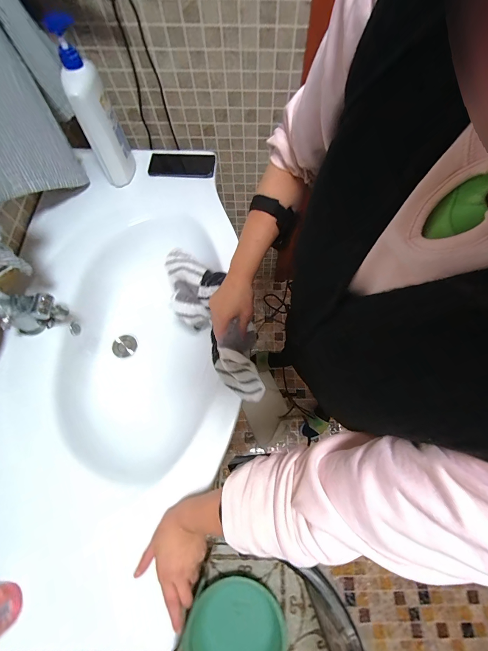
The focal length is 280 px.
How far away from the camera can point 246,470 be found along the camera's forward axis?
0.33 meters

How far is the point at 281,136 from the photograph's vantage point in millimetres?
399

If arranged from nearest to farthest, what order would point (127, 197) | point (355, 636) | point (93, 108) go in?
point (93, 108) < point (127, 197) < point (355, 636)

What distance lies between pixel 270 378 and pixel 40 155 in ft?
3.90

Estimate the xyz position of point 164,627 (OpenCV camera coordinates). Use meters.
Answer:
(-0.118, 0.455, 0.417)

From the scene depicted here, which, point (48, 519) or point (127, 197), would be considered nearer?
point (48, 519)

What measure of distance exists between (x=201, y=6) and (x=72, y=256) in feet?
2.02

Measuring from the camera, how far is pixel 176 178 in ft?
2.45

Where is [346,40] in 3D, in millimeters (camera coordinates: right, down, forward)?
(77, -210, 204)

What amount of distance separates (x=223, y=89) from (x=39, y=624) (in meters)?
1.15

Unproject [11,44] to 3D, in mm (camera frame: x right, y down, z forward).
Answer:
(-406, -494, 518)

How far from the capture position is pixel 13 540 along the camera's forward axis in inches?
19.01

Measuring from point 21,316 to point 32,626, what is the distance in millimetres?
485

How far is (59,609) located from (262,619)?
1.14 metres

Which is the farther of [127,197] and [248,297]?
[127,197]

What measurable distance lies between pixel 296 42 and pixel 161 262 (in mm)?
620

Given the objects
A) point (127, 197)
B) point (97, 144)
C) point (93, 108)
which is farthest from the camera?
point (127, 197)

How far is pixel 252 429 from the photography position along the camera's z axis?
4.373 feet

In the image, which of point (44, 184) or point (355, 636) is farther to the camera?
point (355, 636)

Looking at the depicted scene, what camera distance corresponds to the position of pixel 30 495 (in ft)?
1.71

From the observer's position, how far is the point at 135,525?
48.4 cm

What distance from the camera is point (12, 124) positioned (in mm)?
547

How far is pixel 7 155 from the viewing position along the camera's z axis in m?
0.56
